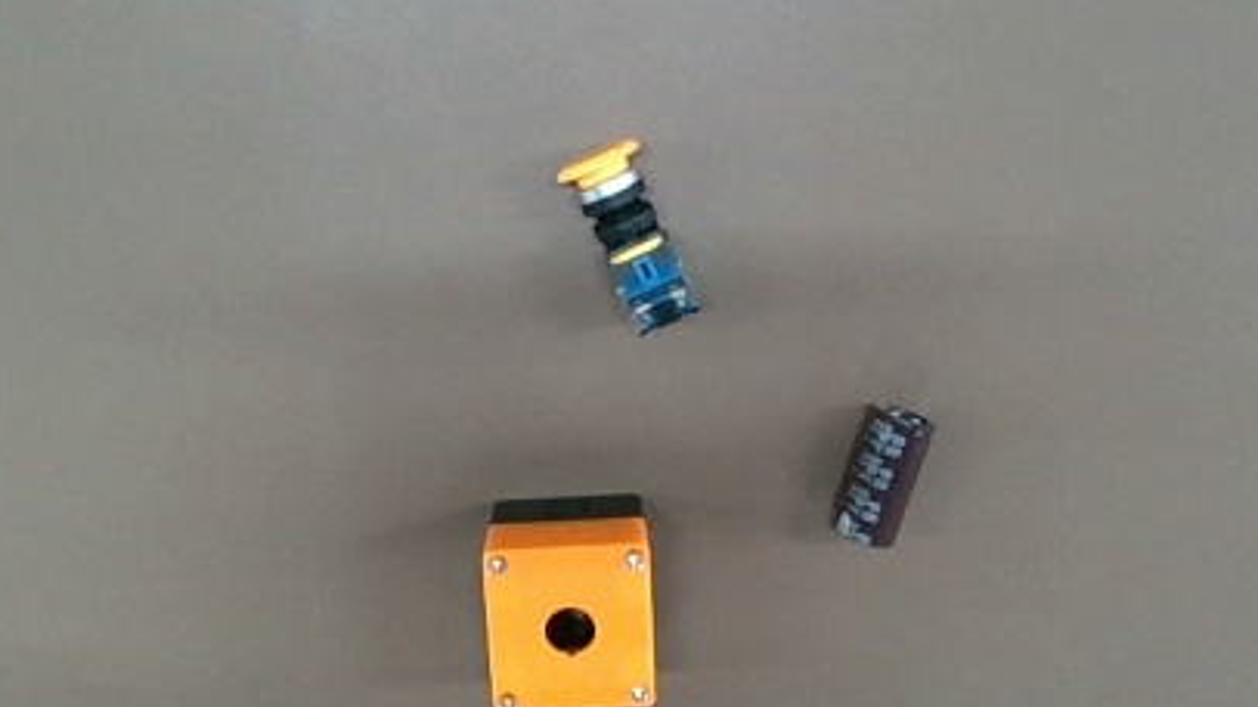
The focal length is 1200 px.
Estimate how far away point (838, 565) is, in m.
0.583
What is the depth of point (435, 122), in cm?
53.0
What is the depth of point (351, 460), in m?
0.564
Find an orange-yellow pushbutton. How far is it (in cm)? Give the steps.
Location: (568, 575)
Edge pixels: (488, 608), (652, 602)
Size in the image = sqrt((652 - 488)^2 + (608 - 602)^2) = 164 px
True size: about 7.1 cm
Distance = focal length * true size / size in the image = 1200 * 7.1 / 164 = 52.0 cm
